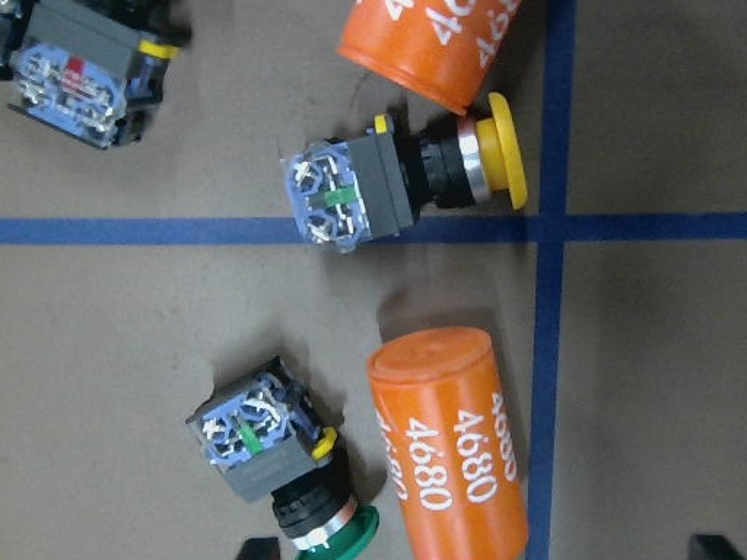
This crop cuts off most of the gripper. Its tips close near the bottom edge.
Prompt: Tell me whether the green-capped button near (289,471) is left or right of the end effector.
Response: left

Prompt: Does the end effector have to travel left to line up with the yellow-capped button near (404,190)?
Response: yep

Prompt: How far does the camera sit from the yellow-capped button near (404,190), in millimetres?
Response: 225

Prompt: Estimate the distance between the camera and the green-capped button near (289,471). Give it in millimetres.
Response: 251

